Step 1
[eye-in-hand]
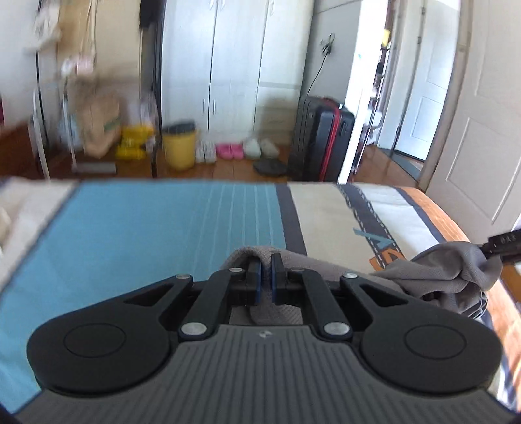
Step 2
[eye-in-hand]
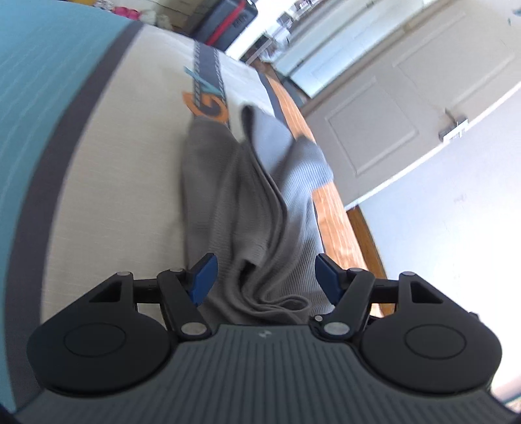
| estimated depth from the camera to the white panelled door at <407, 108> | 133.2 cm |
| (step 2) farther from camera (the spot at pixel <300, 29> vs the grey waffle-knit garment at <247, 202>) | The spot at pixel <300, 29> |
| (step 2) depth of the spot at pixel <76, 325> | 5.2 cm |
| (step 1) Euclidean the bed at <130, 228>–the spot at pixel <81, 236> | 11.0 cm |
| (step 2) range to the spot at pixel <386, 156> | 141.6 cm |
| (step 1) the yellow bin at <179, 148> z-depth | 130.8 cm |
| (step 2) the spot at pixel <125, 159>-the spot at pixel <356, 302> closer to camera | The spot at pixel <356, 302> |
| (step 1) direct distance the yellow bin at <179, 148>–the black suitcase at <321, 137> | 79.8 cm |
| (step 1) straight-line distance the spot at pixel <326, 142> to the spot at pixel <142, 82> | 125.6 cm |
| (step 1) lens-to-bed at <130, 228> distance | 40.3 cm |
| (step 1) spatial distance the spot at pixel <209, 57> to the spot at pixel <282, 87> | 57.3 cm |
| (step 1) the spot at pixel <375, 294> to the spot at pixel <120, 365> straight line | 8.7 cm |
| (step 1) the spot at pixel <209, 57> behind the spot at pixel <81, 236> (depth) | 95.0 cm |
